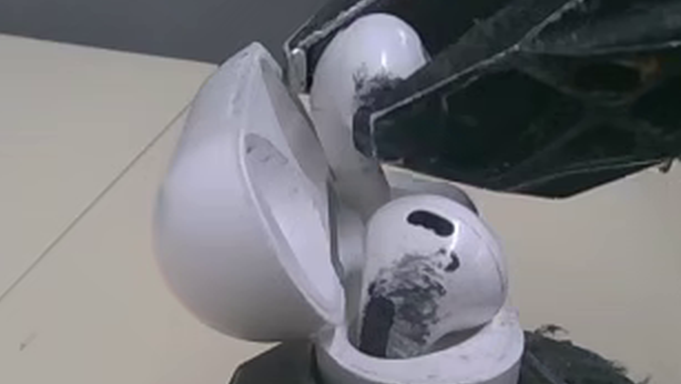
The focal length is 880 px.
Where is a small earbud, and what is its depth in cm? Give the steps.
Pixel: (433, 278)
Edge pixels: (427, 353), (443, 199)
Span in pixels = sqrt((443 - 427)**2 + (353 - 199)**2) = 155 px
Physical span ~ 1.5 cm
Depth = focal length * physical span / span in pixels = 880 * 1.5 / 155 = 8.5 cm
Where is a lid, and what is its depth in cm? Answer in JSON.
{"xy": [245, 200], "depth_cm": 7.9}
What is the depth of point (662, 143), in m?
0.106
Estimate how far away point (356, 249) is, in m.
0.088
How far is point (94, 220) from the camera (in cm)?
41.2
